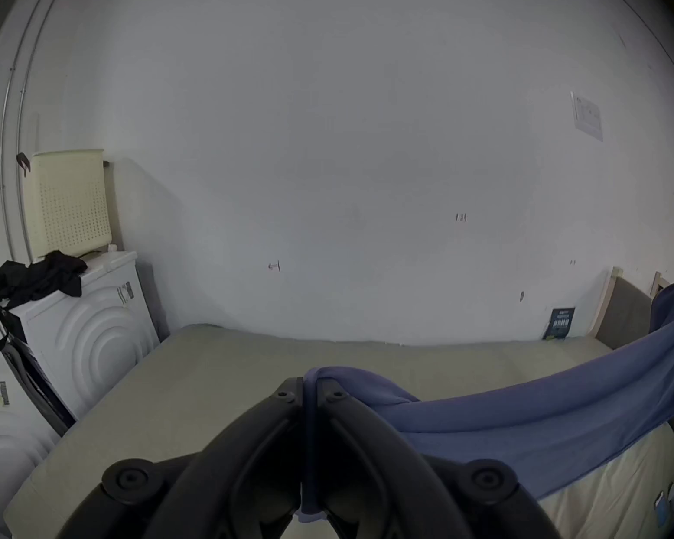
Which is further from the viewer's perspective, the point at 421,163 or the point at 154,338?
the point at 154,338

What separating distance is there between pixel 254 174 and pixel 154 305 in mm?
857

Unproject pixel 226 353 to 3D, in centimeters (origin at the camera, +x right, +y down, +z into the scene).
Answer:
(-37.9, 29.5, 76.4)

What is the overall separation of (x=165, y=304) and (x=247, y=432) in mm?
1230

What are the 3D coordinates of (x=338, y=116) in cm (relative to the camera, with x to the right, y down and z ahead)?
(1.7, -48.0, 68.2)

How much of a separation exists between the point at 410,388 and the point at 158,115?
1359 mm

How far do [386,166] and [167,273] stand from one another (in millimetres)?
997

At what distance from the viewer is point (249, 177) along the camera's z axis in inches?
30.24

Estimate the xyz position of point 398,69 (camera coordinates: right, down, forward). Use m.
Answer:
(0.215, -0.635, 0.609)

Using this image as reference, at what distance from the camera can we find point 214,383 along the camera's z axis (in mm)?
622

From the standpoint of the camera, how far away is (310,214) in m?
0.795

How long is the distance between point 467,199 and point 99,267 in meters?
1.309

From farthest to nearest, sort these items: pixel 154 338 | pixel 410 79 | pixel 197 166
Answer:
pixel 154 338
pixel 197 166
pixel 410 79

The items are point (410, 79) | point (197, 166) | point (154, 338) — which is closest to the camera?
point (410, 79)

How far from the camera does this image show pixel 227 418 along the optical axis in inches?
20.16

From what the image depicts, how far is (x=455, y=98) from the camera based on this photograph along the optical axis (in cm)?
62.1

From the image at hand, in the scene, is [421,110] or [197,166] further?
[197,166]

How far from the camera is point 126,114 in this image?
685mm

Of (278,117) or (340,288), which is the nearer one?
(278,117)

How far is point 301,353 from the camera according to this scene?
81.0 centimetres

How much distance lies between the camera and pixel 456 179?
71.2 cm

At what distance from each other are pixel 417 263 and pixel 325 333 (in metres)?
0.436

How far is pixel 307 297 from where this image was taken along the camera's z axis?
2.936 feet
